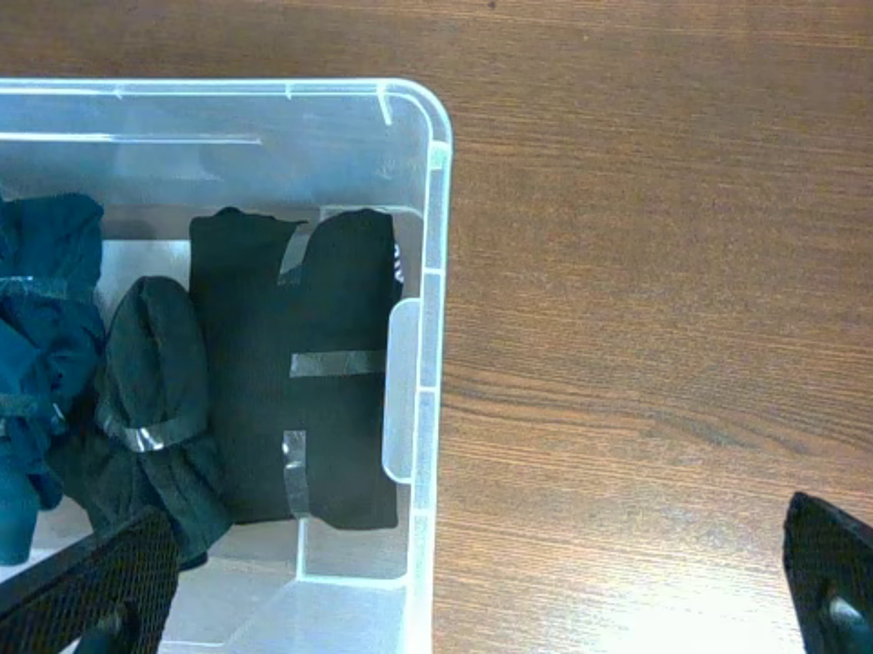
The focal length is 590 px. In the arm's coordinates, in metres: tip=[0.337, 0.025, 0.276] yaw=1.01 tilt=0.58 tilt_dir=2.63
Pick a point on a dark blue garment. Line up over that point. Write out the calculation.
Dark blue garment: at (11, 344)
Where the gripper would land: (467, 444)
Offset right in the picture ≈ -0.248 m
Offset up in the picture ≈ 0.055 m
Picture right, in the arm's axes = (cos(yaw), sin(yaw)) = (cos(1.01), sin(1.01)) = (0.532, 0.847)
Picture up, in the arm's axes = (-sin(yaw), cos(yaw)) = (-0.847, 0.532)
Move = offset right × picture right + offset up × picture up = -0.248 × (0.532, 0.847) + 0.055 × (-0.847, 0.532) = (-0.179, -0.181) m
Goal = tip + move = (0.337, 0.025) + (-0.179, -0.181) = (0.158, -0.156) m
Distance to move = √((-0.179)² + (-0.181)²) = 0.255 m
Lined up before the move (within 0.02 m)? 0.255 ≥ 0.02, so no
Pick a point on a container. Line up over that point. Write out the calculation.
Container: at (290, 148)
Where the gripper would land: (467, 444)
Offset right in the picture ≈ -0.097 m
Offset up in the picture ≈ 0.164 m
Picture right, in the arm's axes = (cos(yaw), sin(yaw)) = (cos(1.01), sin(1.01)) = (0.532, 0.847)
Picture up, in the arm's axes = (-sin(yaw), cos(yaw)) = (-0.847, 0.532)
Move = offset right × picture right + offset up × picture up = -0.097 × (0.532, 0.847) + 0.164 × (-0.847, 0.532) = (-0.191, 0.005) m
Goal = tip + move = (0.337, 0.025) + (-0.191, 0.005) = (0.146, 0.030) m
Distance to move = √((-0.191)² + 0.005²) = 0.191 m
Lined up before the move (within 0.02 m)? 0.191 ≥ 0.02, so no
